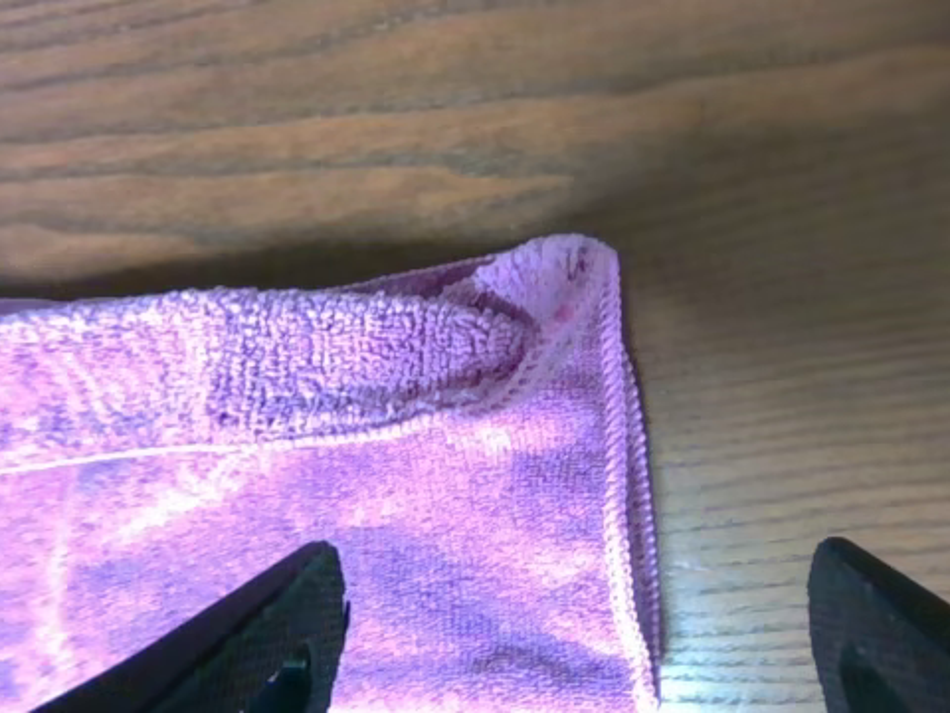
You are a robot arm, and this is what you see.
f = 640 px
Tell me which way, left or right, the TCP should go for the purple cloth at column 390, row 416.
left

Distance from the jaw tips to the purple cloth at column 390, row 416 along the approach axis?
around 7.0 centimetres

